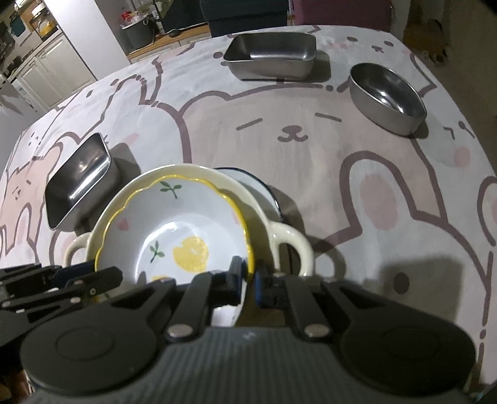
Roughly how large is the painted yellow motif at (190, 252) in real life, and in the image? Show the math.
Actual size ≈ 2.9 cm
Opposite edges: (190, 236), (190, 271)
Apparent size = 271 - 236 = 35 px
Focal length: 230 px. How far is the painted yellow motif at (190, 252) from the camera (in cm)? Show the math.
Depth = focal length * actual size / apparent size = 230 * 2.9 / 35 = 19.1 cm
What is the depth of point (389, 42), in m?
0.332
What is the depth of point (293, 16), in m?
1.366
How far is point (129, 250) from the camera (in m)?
0.189
